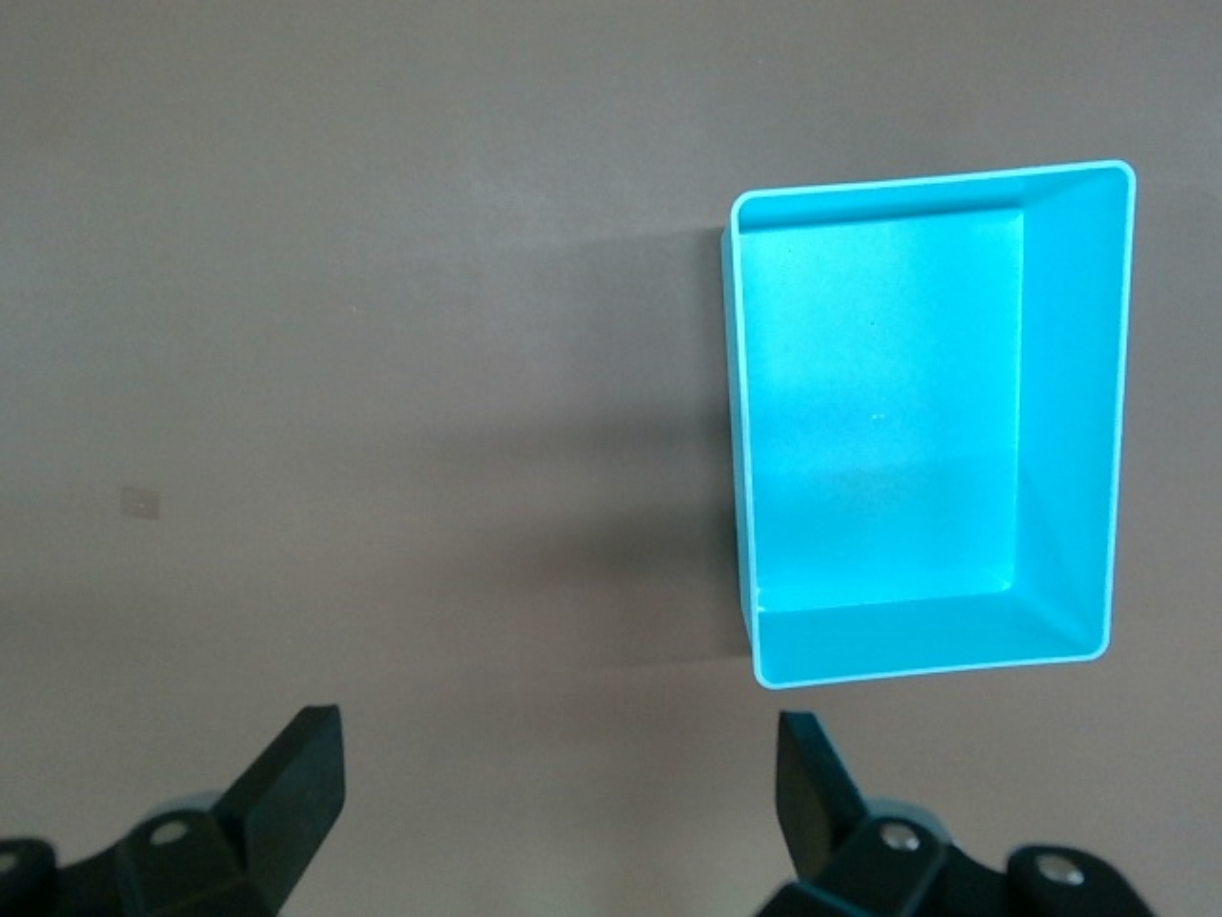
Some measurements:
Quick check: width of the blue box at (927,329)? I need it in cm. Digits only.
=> 24.6
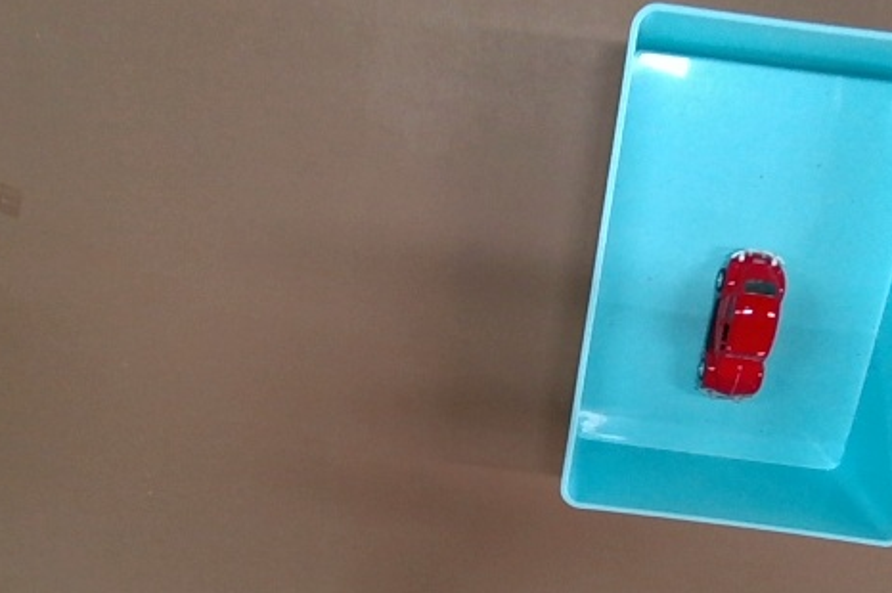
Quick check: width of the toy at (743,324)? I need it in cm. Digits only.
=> 4.4
